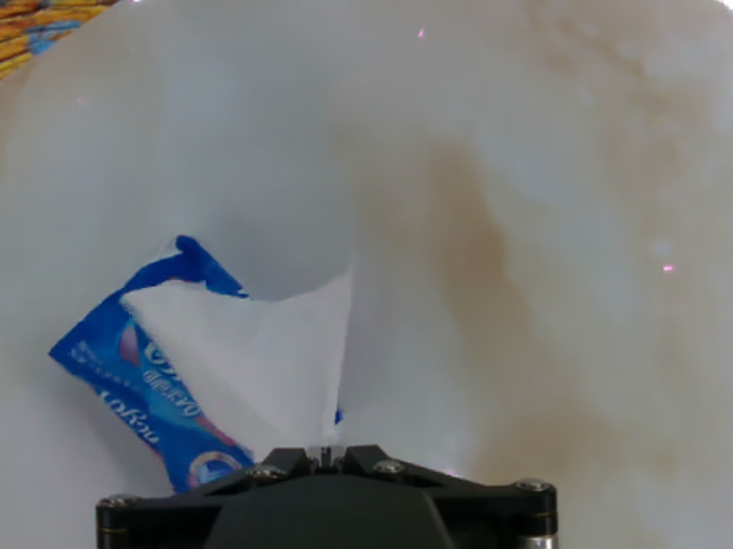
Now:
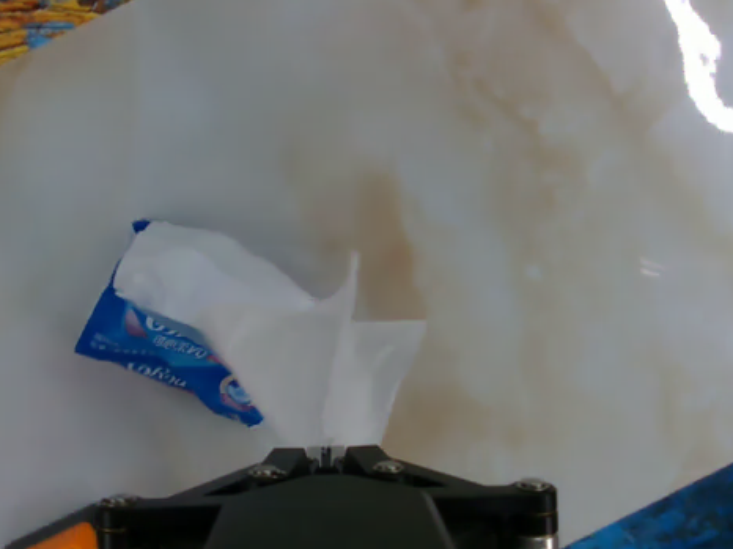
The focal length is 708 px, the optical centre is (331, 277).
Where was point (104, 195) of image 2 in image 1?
[129, 214]
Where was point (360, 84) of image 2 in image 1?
[418, 46]
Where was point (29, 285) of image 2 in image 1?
[51, 330]
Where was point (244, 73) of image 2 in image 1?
[278, 51]
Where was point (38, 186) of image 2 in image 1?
[53, 212]
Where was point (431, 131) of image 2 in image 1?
[511, 92]
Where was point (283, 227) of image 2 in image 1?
[342, 229]
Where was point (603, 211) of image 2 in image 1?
out of view
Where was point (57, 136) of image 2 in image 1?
[70, 151]
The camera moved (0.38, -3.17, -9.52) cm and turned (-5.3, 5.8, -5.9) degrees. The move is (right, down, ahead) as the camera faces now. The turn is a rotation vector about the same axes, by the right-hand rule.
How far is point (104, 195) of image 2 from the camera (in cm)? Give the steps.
In image 1: (129, 214)
Lens distortion: small
With the camera's turn undone = (129, 214) rotated by (5.3, -5.8, 5.9) degrees = (57, 119)
Parallax in y = 119 - 195 = -76 px
Pixels from centre = 119 - 277 = -158 px
Depth = (focal length * move down - pixels from centre * move ahead) / parallax = (708 * (-3.17) - (-158) * (-9.52)) / (-76) = (-2244.36 - 1504.16) / (-76) = -3748.52 / (-76) = 49.3 cm
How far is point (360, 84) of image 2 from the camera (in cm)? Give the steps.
In image 1: (418, 46)
Lens distortion: small
With the camera's turn undone = (418, 46) rotated by (5.3, -5.8, 5.9) degrees = (375, -19)
Parallax in y = -19 - 84 = -103 px
Pixels from centre = -19 - 277 = -296 px
Depth = (focal length * move down - pixels from centre * move ahead) / parallax = (708 * (-3.17) - (-296) * (-9.52)) / (-103) = (-2244.36 - 2817.92) / (-103) = -5062.28 / (-103) = 49.1 cm
